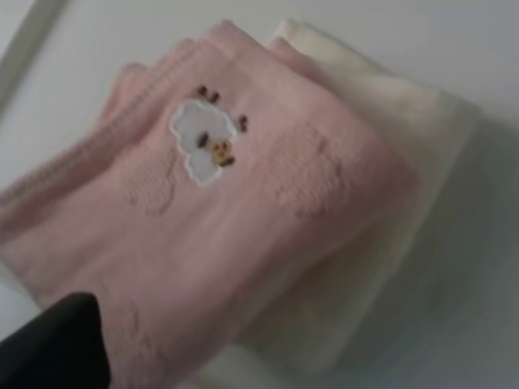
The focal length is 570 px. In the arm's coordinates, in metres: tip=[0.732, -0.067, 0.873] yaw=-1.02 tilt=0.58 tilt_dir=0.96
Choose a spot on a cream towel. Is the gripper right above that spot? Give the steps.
Cream towel: at (400, 216)
Going straight down, the gripper lands at: (399, 274)
Offset right in the picture: about 0.002 m
Offset up in the picture: about 0.027 m
Picture right, in the arm's axes = (cos(yaw), sin(yaw)) = (cos(-1.02), sin(-1.02)) = (0.523, -0.852)
Picture up, in the arm's axes = (-sin(yaw), cos(yaw)) = (0.852, 0.523)
Move = offset right * picture right + offset up * picture up = 0.002 * (0.523, -0.852) + 0.027 * (0.852, 0.523) = (0.024, 0.012) m
Target = tip + move = (0.732, -0.067) + (0.024, 0.012) = (0.756, -0.055) m
Length of the move = sqrt(0.024^2 + 0.012^2) = 0.027 m
Lined up (within 0.02 m)? 0.027 >= 0.02, so no
